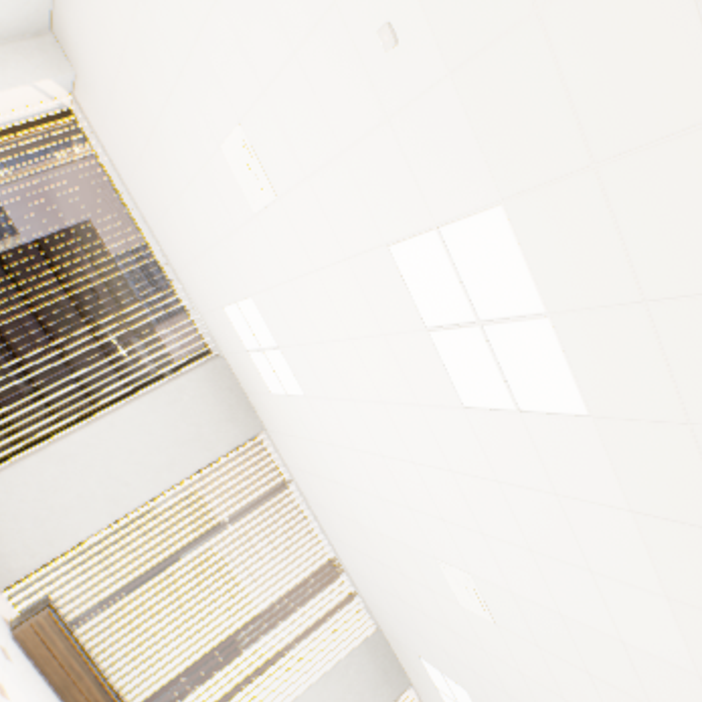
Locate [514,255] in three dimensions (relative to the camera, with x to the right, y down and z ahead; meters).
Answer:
(0.69, -0.39, 2.61)

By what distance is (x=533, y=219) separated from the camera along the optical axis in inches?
95.3

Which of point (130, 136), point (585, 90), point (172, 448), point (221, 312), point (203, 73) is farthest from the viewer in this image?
point (172, 448)

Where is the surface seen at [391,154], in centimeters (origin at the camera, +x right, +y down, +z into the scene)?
(21, -89, 300)

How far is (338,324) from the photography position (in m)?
4.47

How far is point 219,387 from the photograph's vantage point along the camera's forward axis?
24.9 ft

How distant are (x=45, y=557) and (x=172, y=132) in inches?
172

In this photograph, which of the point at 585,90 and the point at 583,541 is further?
the point at 583,541

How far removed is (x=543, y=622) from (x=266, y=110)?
3620 millimetres

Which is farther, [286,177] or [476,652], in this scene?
[476,652]

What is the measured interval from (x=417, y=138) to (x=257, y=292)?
2.96 meters

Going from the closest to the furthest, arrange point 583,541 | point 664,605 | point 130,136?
point 664,605 → point 583,541 → point 130,136

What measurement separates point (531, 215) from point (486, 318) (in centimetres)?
68

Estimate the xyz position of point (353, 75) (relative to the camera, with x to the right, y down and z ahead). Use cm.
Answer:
(3, -122, 296)

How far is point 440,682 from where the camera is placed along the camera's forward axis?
7176mm

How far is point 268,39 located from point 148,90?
2159mm

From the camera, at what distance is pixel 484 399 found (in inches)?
132

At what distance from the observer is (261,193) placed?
4439mm

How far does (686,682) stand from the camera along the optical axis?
120 inches

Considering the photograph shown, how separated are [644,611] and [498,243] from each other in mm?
2014

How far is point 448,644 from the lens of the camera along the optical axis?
6.15 m

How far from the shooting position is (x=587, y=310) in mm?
2398

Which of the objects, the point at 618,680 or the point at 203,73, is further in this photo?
the point at 203,73
